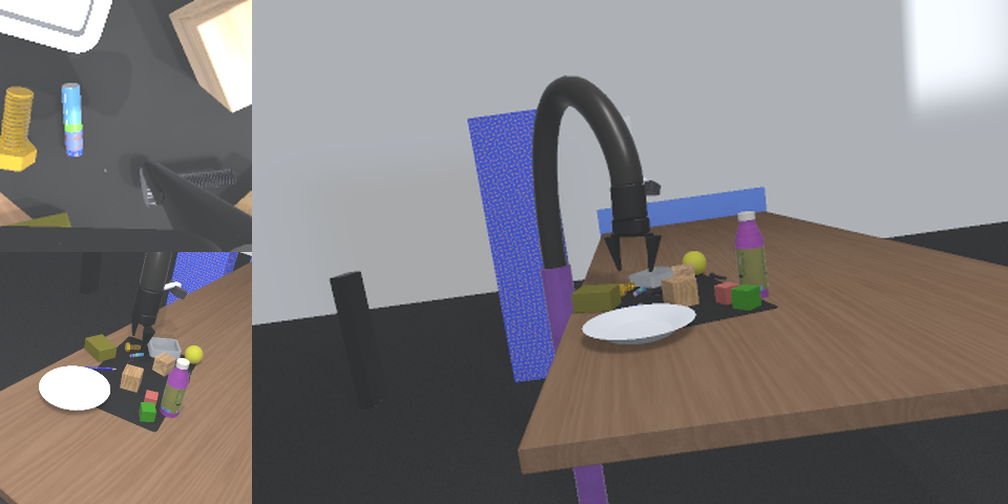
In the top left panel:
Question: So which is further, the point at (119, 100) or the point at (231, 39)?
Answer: The point at (119, 100).

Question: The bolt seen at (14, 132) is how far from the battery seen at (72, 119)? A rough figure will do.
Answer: 3 centimeters.

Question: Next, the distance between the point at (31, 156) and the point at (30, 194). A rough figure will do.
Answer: 4 centimeters.

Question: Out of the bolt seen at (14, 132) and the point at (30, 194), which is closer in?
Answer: The bolt seen at (14, 132).

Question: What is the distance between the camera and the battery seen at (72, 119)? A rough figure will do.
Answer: 21 centimeters.

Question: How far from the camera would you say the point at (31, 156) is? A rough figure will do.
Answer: 20 centimeters.

